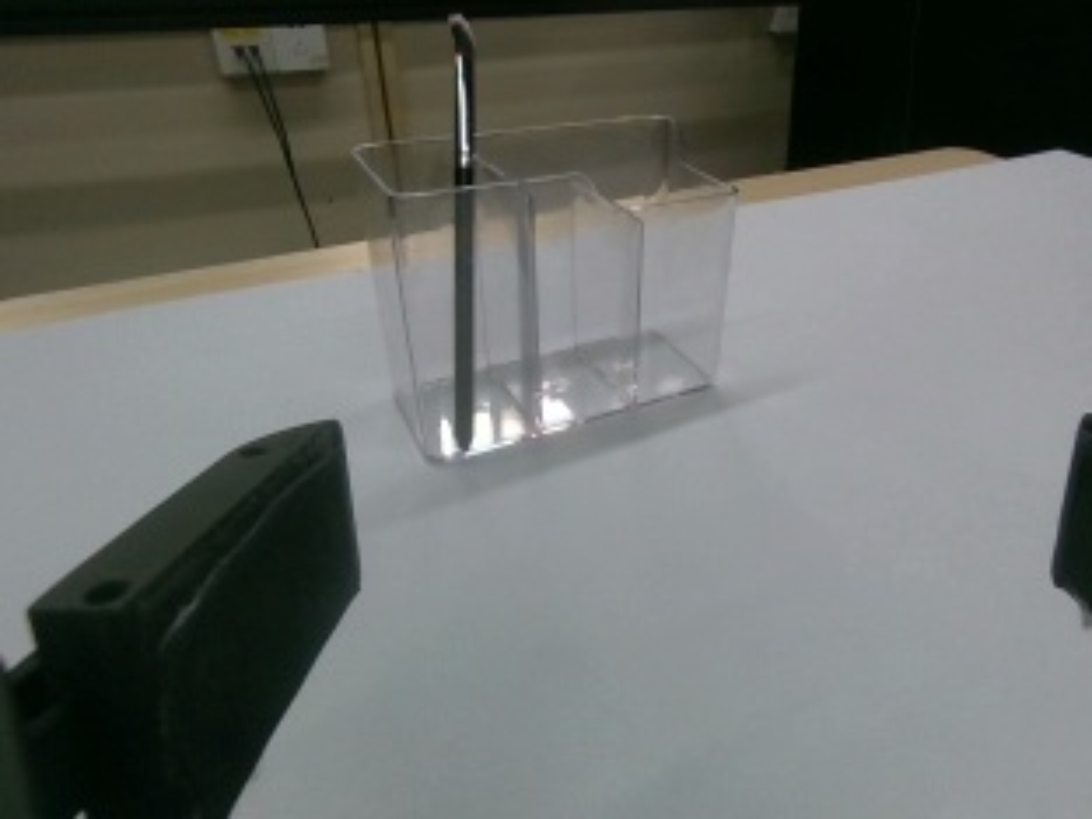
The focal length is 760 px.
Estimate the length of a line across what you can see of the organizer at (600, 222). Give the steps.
True size ≈ 11.5 cm
Edge pixels: (537, 127), (579, 422)
Size in the image = √((579 − 537)² + (422 − 127)²) = 298 px
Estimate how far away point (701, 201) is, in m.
0.274
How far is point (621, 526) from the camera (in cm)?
25.5
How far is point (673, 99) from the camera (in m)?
1.747
